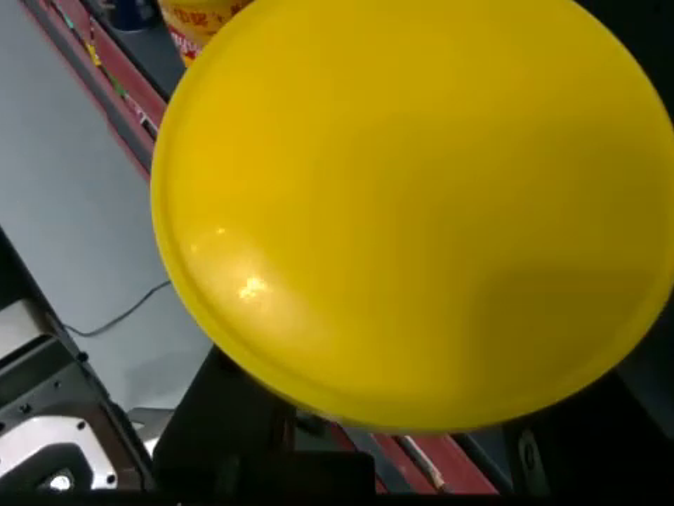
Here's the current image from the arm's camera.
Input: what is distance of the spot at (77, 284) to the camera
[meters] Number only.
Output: 1.37
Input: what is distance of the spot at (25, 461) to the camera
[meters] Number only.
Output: 0.43
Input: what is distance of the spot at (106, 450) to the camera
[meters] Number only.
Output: 0.43
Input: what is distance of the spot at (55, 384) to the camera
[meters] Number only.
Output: 0.48
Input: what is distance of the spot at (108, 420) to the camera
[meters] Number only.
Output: 0.45
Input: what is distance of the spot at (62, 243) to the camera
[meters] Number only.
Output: 1.42
